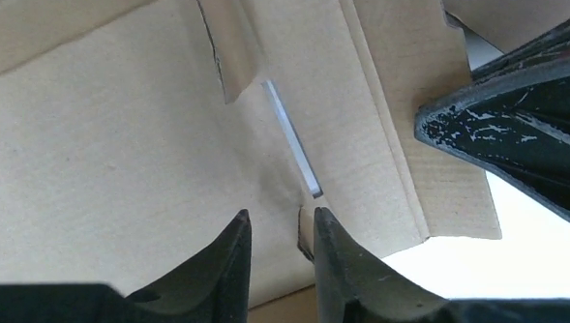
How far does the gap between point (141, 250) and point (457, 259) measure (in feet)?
0.45

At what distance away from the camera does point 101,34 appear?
0.459ft

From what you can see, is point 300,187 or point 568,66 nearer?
point 568,66

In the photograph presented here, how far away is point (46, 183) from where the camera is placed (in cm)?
15.8

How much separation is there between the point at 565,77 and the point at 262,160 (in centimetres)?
9.9

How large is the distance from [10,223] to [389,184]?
0.495 ft

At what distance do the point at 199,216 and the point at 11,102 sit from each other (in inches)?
3.09

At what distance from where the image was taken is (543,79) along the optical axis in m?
0.10

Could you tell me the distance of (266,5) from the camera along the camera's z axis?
139 millimetres

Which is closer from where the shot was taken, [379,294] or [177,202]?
[379,294]

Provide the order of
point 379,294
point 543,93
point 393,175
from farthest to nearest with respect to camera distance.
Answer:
point 393,175, point 543,93, point 379,294

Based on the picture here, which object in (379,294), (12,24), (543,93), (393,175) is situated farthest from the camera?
(393,175)

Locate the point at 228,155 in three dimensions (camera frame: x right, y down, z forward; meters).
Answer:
(-0.021, -0.002, 0.158)

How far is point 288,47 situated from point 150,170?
0.07 m

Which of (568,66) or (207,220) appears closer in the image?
(568,66)

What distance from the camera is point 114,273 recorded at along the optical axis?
17.4 centimetres

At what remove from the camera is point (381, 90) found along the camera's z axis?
15.3cm

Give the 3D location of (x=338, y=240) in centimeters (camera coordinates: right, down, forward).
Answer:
(1.4, 2.1, 11.4)

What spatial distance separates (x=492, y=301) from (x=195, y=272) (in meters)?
0.07

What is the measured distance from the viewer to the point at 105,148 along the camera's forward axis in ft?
0.51

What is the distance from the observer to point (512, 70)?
0.355 feet

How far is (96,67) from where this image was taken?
144 mm

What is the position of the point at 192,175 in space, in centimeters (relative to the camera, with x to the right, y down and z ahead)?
(-3.6, 0.5, 16.0)
